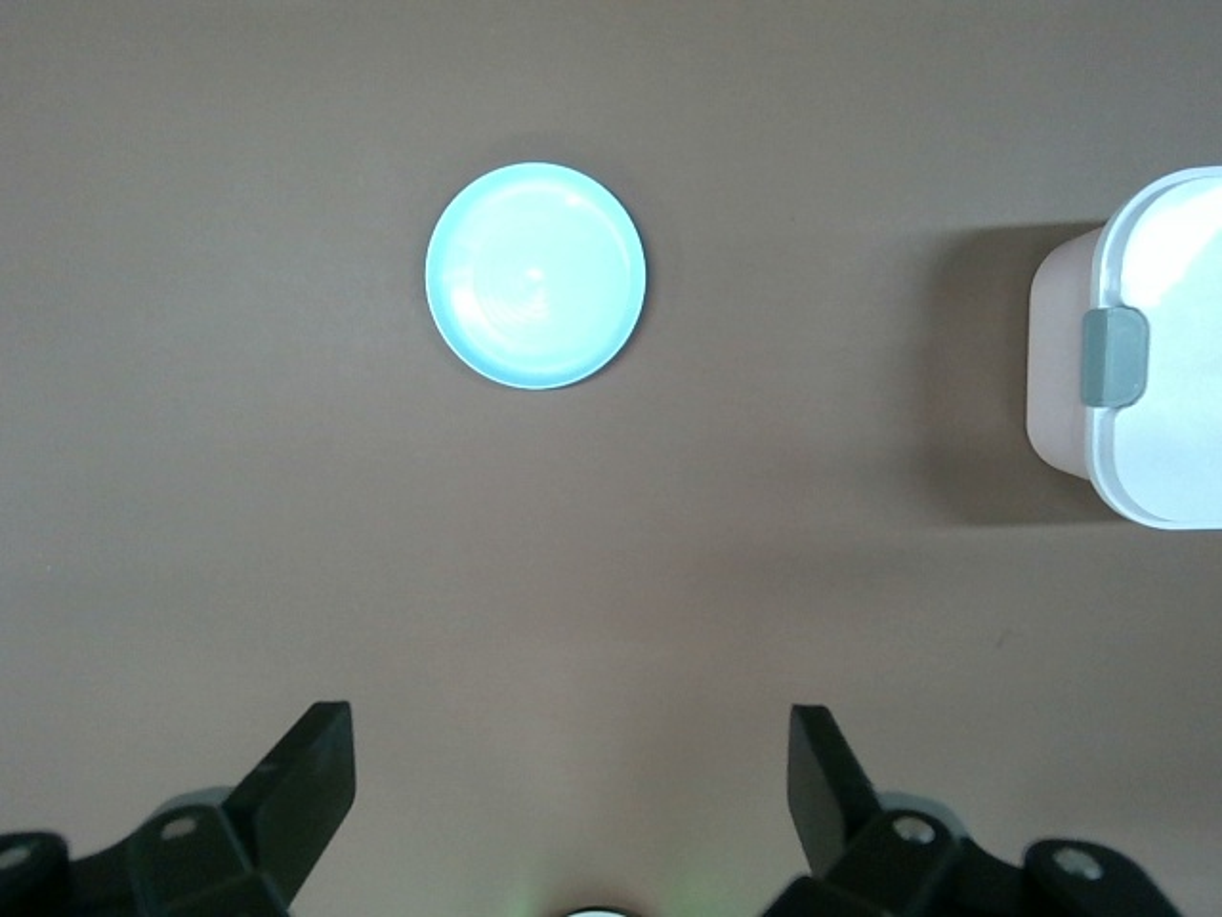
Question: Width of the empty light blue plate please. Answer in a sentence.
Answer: It measures about 186 mm.

